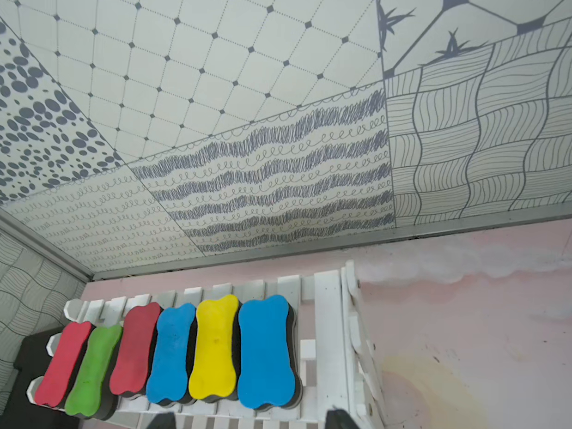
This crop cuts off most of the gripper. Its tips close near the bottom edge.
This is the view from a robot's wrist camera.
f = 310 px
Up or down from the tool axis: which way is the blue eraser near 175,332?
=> Down
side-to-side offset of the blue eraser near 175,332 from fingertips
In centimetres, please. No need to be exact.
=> 6 cm left
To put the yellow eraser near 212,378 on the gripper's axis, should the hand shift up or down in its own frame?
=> Down
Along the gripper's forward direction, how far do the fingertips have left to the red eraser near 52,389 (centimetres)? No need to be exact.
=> Approx. 13 cm
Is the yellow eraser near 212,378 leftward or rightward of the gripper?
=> Left
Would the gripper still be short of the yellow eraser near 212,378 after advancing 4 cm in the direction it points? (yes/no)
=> Yes
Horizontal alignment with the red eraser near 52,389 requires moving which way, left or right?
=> Left
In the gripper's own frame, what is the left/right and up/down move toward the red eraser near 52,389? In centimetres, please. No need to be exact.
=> 17 cm left, then 13 cm down
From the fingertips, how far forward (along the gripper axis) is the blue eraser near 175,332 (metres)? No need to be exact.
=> Approx. 0.13 m
